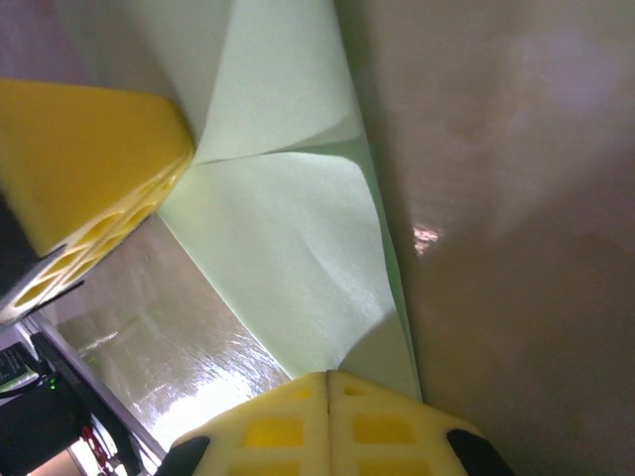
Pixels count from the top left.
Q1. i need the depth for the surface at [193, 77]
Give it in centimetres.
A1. About 8.8 centimetres

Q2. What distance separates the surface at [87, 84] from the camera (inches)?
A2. About 4.9 inches

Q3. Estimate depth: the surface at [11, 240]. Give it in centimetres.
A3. About 7.2 centimetres

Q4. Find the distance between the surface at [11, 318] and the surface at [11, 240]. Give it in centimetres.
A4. About 3.1 centimetres

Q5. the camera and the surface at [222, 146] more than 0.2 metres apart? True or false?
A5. False

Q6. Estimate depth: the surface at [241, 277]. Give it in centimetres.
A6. About 10.4 centimetres

